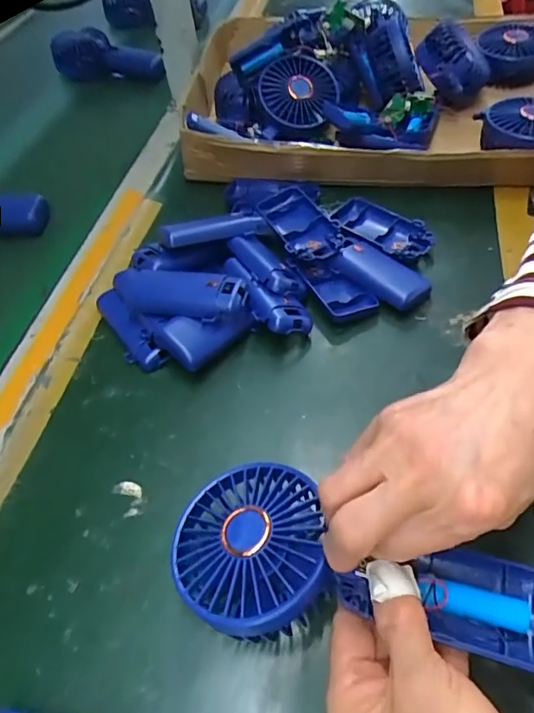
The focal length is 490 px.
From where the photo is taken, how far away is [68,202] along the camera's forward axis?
80.4cm

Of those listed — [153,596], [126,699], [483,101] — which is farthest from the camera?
[483,101]

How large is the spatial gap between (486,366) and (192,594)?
0.181m

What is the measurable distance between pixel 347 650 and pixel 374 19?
0.654 meters

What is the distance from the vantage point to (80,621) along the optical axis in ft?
0.918

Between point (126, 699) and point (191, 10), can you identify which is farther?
point (191, 10)

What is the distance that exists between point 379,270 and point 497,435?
0.769ft

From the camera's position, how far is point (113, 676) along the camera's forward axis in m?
0.262

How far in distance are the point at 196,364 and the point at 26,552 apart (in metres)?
0.162

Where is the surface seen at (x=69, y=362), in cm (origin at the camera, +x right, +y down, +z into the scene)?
(-15.9, 0.5, 39.1)

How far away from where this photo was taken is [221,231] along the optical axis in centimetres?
41.8

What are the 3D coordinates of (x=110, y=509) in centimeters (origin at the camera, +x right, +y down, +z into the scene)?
(-10.2, 10.0, 31.6)

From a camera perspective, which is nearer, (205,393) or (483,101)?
(205,393)

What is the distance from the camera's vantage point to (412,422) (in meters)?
0.214

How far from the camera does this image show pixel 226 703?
9.78 inches

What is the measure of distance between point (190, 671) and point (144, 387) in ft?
0.637

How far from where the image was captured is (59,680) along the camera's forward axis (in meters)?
0.263

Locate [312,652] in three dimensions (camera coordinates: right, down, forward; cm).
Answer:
(2.4, 15.6, 25.6)

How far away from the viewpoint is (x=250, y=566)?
23.7cm

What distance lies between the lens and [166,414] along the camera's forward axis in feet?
1.173

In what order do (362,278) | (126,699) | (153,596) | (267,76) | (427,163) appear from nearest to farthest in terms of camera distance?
1. (126,699)
2. (153,596)
3. (362,278)
4. (427,163)
5. (267,76)

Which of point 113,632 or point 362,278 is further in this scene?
point 362,278

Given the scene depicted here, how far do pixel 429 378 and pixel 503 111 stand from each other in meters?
0.331
